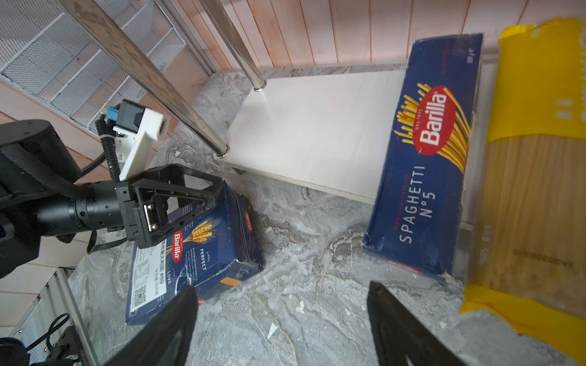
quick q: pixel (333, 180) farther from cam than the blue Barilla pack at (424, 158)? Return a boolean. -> True
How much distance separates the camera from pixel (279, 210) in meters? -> 0.361 m.
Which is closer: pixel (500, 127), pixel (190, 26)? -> Pixel (500, 127).
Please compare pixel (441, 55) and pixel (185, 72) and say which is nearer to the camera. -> Pixel (441, 55).
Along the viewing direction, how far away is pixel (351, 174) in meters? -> 0.263 m.
